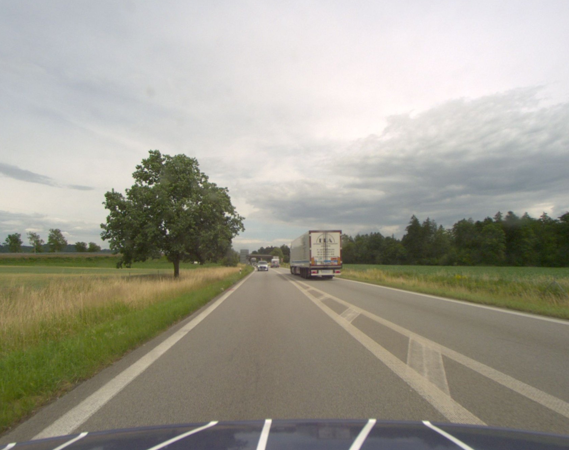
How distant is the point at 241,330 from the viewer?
286 inches

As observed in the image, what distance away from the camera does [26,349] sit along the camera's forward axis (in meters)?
5.60

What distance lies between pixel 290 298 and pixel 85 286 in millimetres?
12134

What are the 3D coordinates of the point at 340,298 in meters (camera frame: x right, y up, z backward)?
(2.40, -3.19, -13.15)

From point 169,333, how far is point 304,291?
9.97m

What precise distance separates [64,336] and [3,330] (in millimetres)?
1192

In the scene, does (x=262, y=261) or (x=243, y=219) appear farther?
(x=262, y=261)

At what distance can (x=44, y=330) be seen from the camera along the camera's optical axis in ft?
22.5

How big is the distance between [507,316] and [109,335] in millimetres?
10349

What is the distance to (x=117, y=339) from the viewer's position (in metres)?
6.17

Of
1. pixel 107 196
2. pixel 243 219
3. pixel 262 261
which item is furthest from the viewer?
pixel 262 261

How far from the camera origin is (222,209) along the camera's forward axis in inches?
1016

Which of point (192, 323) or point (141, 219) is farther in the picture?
point (141, 219)

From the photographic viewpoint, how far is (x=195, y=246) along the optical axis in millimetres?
25341

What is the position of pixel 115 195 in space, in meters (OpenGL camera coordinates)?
(-13.93, 2.40, -25.06)

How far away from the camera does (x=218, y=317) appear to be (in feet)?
29.7

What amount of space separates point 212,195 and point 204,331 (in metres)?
23.3

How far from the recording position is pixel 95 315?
28.3 ft

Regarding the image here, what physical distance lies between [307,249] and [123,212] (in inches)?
589

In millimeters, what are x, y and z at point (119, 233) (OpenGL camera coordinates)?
(-13298, -686, -24229)

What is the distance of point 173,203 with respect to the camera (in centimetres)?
2472

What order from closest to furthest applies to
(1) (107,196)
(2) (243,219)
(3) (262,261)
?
(1) (107,196) < (2) (243,219) < (3) (262,261)

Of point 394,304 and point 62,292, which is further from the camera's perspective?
point 62,292
